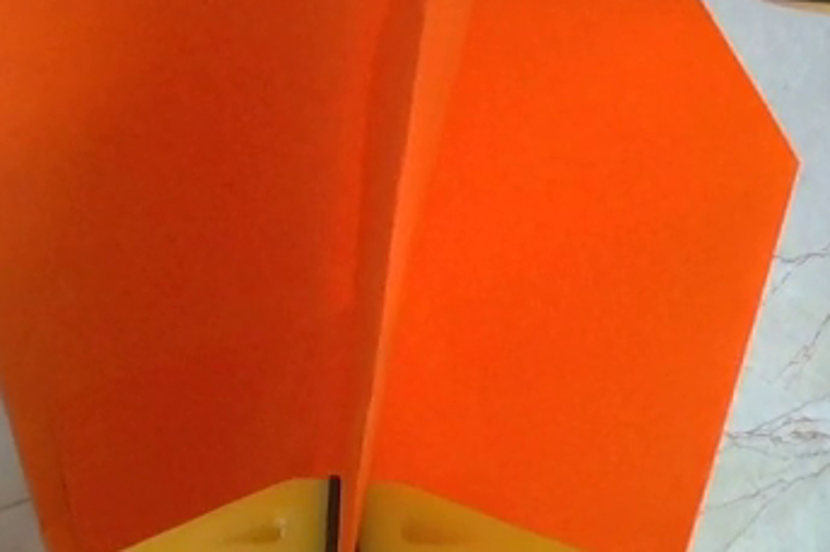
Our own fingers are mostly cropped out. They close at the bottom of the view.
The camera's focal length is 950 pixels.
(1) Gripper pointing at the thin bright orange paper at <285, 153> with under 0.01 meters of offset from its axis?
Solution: nope
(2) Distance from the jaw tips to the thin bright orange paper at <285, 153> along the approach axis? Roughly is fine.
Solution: approximately 0.04 meters
